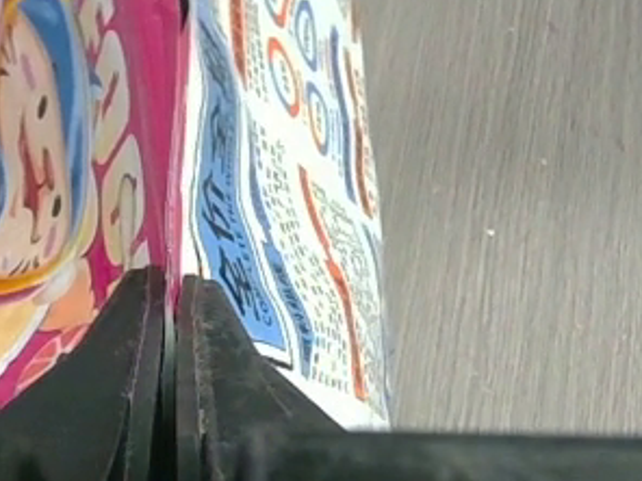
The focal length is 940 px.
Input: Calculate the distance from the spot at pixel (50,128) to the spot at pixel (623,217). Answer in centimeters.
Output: 36.0 centimeters.
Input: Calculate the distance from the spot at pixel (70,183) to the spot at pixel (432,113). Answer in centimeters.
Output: 32.5 centimeters.
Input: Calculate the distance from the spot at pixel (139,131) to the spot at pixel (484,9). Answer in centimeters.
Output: 39.5 centimeters.
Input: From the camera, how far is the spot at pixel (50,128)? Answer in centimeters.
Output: 20.2 centimeters.
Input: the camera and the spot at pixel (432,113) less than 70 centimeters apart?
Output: Yes.
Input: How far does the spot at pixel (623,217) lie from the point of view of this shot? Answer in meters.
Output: 0.495 meters.
